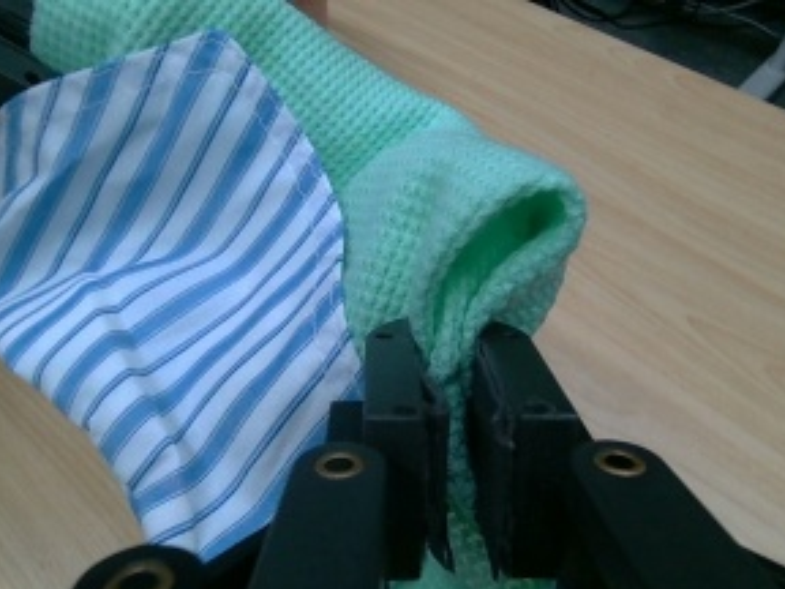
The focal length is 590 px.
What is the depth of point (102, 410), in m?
0.10
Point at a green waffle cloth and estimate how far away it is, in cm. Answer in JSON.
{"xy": [462, 211], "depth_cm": 9.4}
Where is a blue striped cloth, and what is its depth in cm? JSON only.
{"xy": [137, 276], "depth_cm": 12.2}
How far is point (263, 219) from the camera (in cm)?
12.2
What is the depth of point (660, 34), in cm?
159.0
